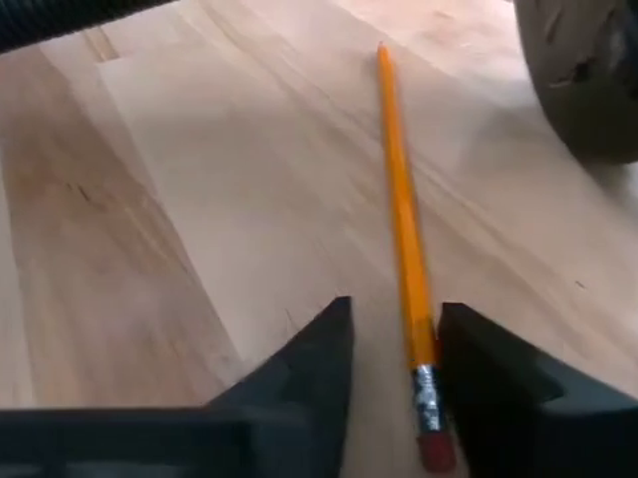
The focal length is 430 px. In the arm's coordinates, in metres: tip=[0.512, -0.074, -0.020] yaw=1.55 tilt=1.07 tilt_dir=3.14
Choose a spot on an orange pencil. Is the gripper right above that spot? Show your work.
Orange pencil: pixel (400, 199)
Going straight down, the gripper lands at: (400, 312)
Offset right in the picture ≈ 0.001 m
Offset up in the picture ≈ 0.017 m
Picture right, in the arm's axes = (cos(yaw), sin(yaw)) = (cos(1.55), sin(1.55)) = (0.021, 1.000)
Picture up, in the arm's axes = (-sin(yaw), cos(yaw)) = (-1.000, 0.021)
Move = offset right × picture right + offset up × picture up = 0.001 × (0.021, 1.000) + 0.017 × (-1.000, 0.021) = (-0.017, 0.001) m
Target = tip + move = (0.512, -0.074) + (-0.017, 0.001) = (0.495, -0.073) m
Length of the move = √((-0.017)² + 0.001²) = 0.017 m
Lined up (within 0.02 m)? 0.017 < 0.02, so yes
